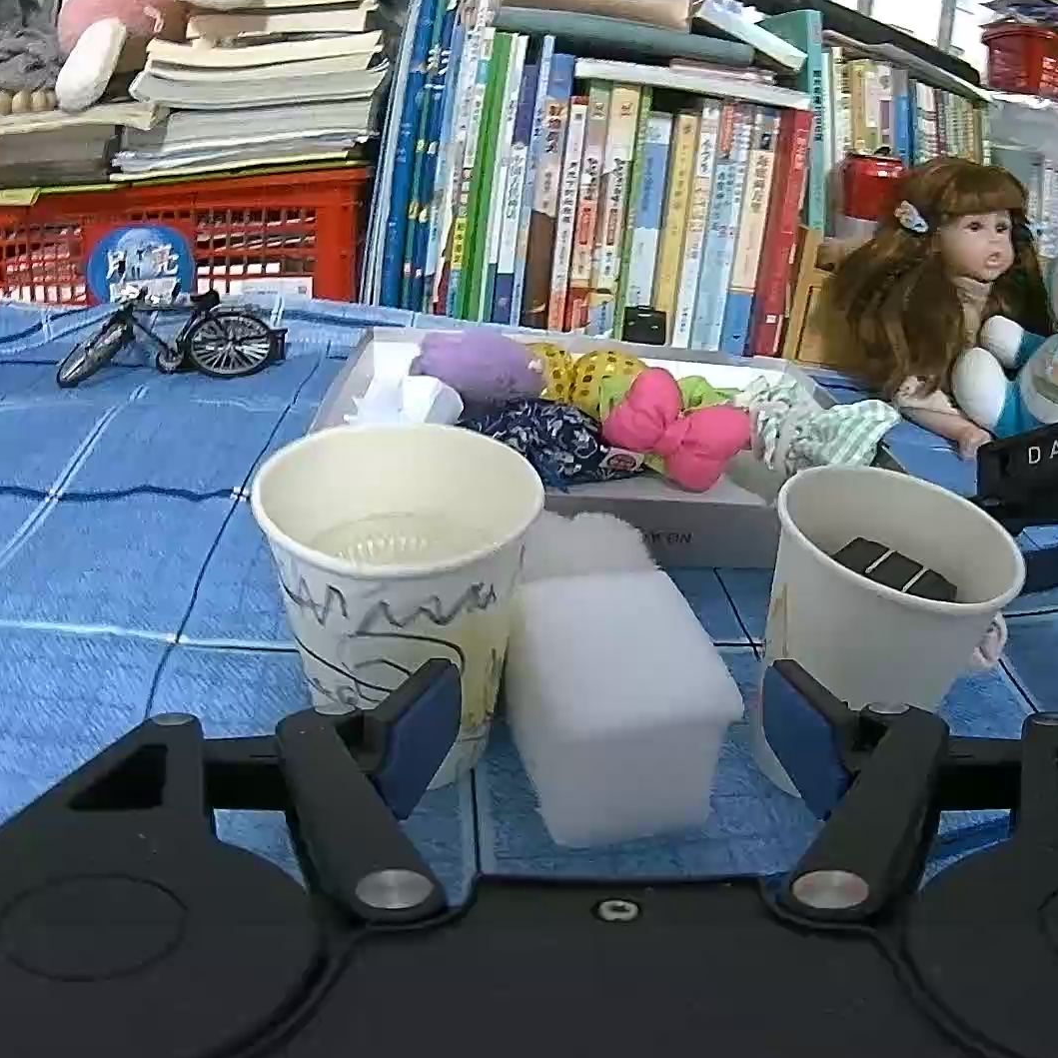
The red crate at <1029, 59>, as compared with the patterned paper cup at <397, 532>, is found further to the right in the image.
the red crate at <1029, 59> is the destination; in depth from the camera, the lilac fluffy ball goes farther
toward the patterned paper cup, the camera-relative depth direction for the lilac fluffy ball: closer
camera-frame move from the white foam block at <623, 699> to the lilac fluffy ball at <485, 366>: 6.8 centimeters to the left, 11.5 centimeters up and 19.3 centimeters forward
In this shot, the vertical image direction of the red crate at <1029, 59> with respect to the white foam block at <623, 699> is up.
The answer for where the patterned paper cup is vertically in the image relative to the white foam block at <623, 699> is up.
